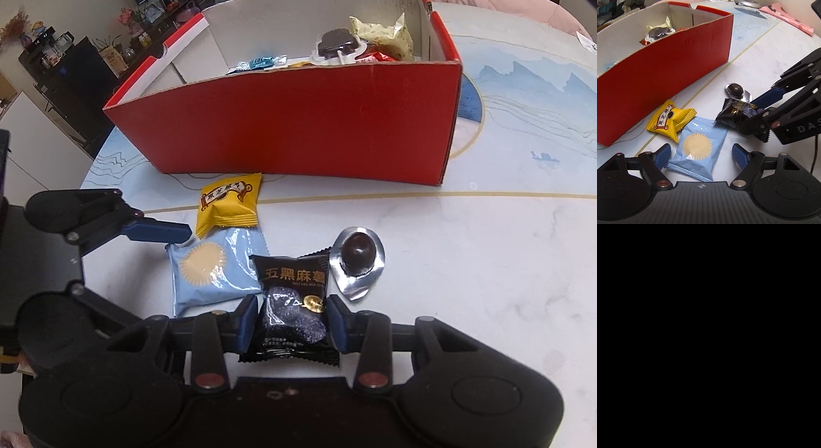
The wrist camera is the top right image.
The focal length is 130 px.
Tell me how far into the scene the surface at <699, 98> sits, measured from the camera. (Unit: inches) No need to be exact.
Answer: 8 inches.
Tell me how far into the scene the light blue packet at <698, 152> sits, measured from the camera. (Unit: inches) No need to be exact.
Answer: 6 inches.
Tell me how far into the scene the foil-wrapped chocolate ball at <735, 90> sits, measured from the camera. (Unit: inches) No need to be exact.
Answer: 8 inches.
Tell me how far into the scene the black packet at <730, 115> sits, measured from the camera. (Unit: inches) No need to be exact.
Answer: 6 inches.
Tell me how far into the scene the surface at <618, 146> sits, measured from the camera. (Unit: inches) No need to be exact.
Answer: 6 inches.
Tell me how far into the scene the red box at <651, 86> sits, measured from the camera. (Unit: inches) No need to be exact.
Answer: 6 inches.
